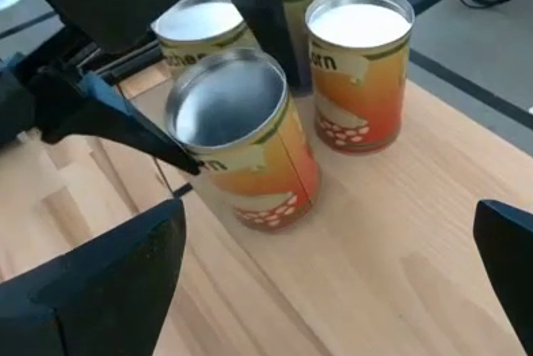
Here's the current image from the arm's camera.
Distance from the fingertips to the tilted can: 12.0cm.
